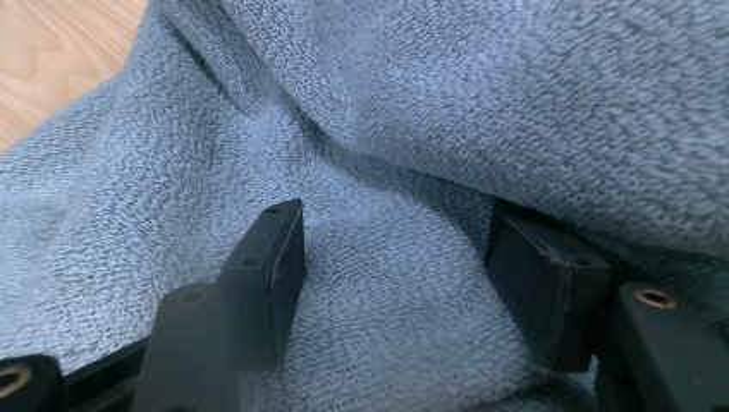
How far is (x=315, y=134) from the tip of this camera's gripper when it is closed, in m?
0.04

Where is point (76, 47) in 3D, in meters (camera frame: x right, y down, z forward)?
(-0.157, -0.087, 0.203)

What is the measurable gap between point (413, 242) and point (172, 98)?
0.09 m

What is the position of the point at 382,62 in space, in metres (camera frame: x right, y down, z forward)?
(0.005, -0.037, 0.096)

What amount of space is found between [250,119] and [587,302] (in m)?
0.12

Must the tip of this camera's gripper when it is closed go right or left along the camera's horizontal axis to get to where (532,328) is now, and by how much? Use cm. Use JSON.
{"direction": "right", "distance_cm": 2.5}

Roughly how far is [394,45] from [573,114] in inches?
1.75

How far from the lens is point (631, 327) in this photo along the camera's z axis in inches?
2.17

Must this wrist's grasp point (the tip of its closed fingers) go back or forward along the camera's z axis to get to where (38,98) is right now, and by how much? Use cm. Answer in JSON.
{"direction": "forward", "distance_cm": 7.2}

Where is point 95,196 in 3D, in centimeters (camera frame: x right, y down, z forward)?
(-6.5, -0.2, 9.0)

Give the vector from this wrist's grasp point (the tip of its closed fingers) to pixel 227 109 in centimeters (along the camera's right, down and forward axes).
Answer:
(-5.8, -4.1, 2.2)

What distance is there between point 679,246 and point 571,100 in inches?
1.37

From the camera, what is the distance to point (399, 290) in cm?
9.2

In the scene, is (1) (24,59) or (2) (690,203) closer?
(2) (690,203)

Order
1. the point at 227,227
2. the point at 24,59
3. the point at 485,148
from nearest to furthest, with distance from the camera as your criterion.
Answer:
the point at 485,148, the point at 227,227, the point at 24,59

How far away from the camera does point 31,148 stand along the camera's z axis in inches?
5.33

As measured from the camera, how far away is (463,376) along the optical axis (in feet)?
0.25

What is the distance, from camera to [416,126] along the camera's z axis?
3.29 inches

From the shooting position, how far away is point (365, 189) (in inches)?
4.56

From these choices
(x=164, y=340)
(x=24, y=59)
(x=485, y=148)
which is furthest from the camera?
(x=24, y=59)

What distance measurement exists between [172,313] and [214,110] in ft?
0.28

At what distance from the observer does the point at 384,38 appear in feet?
0.30

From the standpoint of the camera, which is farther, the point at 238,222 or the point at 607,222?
the point at 238,222

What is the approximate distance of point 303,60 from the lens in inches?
4.00

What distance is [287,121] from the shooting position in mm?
124

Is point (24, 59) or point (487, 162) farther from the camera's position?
point (24, 59)
